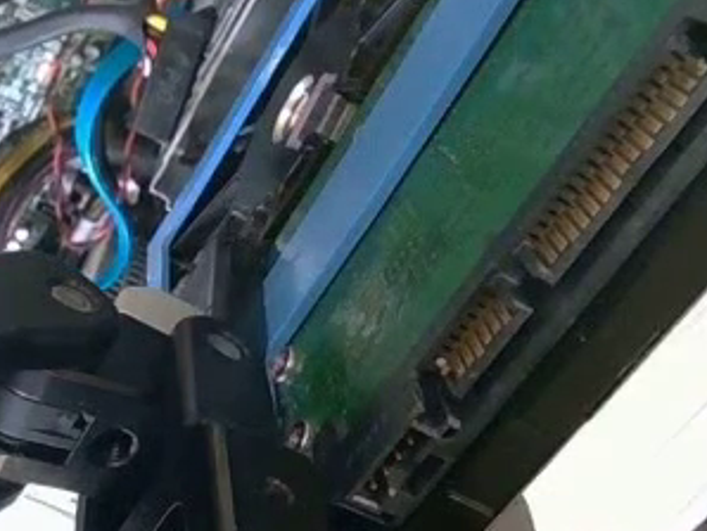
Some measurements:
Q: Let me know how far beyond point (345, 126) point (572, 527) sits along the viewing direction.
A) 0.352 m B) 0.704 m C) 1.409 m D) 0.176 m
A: A
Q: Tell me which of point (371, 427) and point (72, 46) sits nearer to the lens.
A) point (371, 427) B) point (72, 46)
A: A
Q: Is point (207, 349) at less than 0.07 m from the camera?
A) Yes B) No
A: B
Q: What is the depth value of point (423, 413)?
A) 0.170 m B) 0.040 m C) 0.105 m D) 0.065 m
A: C
